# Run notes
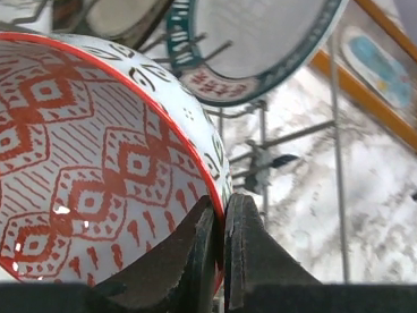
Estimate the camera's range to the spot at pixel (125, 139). 0.183 m.
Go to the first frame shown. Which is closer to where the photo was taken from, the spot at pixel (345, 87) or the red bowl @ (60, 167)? The red bowl @ (60, 167).
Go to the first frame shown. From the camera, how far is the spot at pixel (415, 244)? 0.634 m.
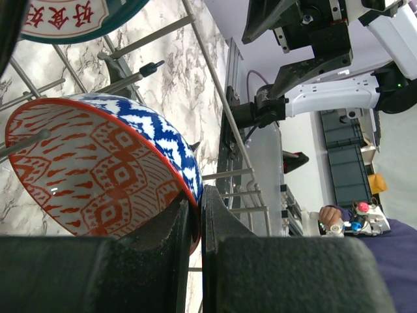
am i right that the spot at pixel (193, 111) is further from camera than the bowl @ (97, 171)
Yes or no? Yes.
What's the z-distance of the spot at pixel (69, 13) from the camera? 0.160 m.
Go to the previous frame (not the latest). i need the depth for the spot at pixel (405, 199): 0.644 m.
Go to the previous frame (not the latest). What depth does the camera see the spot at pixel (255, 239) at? 0.101 m.
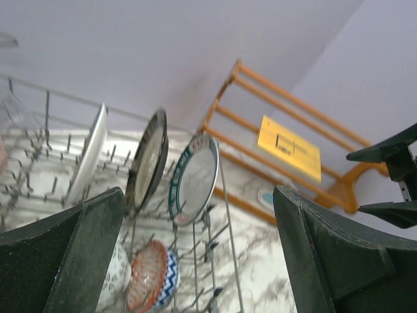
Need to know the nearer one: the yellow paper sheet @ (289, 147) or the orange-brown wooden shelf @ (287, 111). The orange-brown wooden shelf.
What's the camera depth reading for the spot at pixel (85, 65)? 0.538 m.
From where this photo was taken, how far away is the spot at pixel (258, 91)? 0.594 m.
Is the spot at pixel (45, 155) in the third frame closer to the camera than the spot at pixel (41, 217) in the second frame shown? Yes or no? No.
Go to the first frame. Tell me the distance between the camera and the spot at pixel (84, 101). 0.176 m.
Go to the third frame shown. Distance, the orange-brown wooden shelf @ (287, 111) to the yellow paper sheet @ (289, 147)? 0.167 m.
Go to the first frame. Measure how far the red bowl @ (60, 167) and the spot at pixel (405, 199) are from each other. 0.579 m.
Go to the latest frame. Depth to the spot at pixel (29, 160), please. 0.531 m.
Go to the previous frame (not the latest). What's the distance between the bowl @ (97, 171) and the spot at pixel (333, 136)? 2.839 m.
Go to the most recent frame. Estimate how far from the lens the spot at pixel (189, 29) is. 0.588 m.
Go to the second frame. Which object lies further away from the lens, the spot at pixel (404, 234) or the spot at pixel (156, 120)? The spot at pixel (404, 234).
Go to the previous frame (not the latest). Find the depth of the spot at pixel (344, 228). 1.043 m.
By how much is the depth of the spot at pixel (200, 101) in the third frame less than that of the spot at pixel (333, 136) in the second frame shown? 1.863 m.
